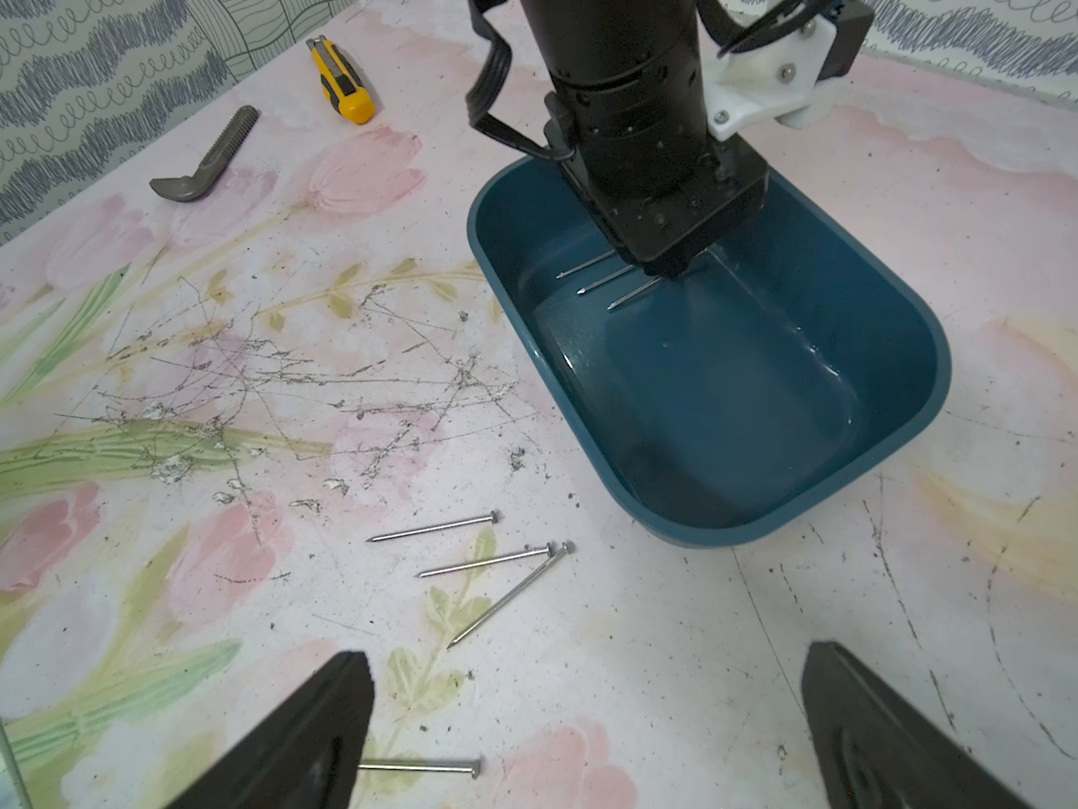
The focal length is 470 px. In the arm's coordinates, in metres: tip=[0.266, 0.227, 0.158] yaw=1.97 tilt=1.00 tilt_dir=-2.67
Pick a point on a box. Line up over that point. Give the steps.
Box: pixel (932, 398)
Spot straight below the gripper: (614, 689)
Gap right in the image: about 0.136 m
Gap up in the image: about 0.097 m
Image right, in the arm's axes = (cos(yaw), sin(yaw)) = (cos(1.97), sin(1.97)) = (-0.389, 0.921)
Image up, in the arm's axes = (-sin(yaw), cos(yaw)) = (-0.921, -0.389)
Move = gap right * image right + gap up * image up = 0.136 * (-0.389, 0.921) + 0.097 * (-0.921, -0.389) = (-0.142, 0.088) m
Goal = tip + move = (0.266, 0.227) + (-0.142, 0.088) = (0.124, 0.315) m
Distance to move = sqrt((-0.142)^2 + 0.088^2) = 0.167 m
Already lined up (within 0.02 m)? 0.167 >= 0.02, so no
